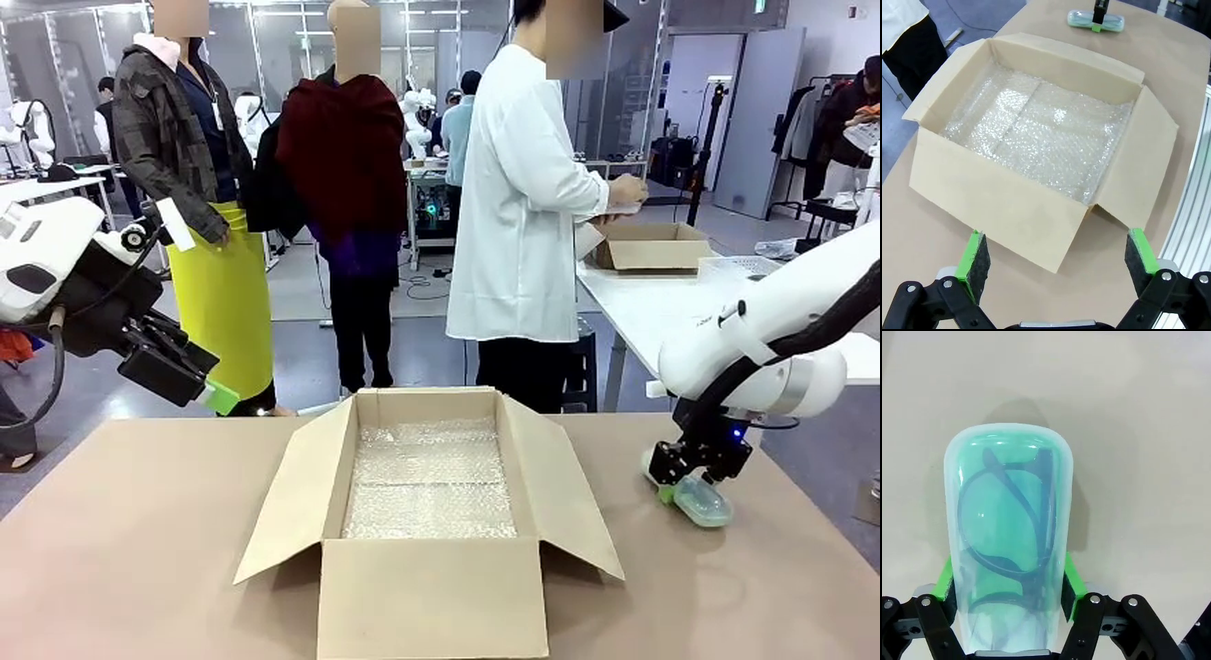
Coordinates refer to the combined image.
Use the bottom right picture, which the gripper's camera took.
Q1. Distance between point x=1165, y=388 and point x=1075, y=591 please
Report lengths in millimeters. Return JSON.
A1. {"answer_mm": 123}

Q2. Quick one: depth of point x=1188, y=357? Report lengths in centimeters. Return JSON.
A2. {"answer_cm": 12.0}

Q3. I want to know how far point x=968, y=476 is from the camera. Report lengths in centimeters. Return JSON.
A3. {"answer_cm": 10.1}

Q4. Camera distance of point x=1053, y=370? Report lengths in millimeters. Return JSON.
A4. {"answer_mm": 121}

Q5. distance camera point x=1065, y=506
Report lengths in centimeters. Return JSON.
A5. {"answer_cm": 11.2}

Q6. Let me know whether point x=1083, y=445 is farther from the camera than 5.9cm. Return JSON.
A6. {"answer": true}

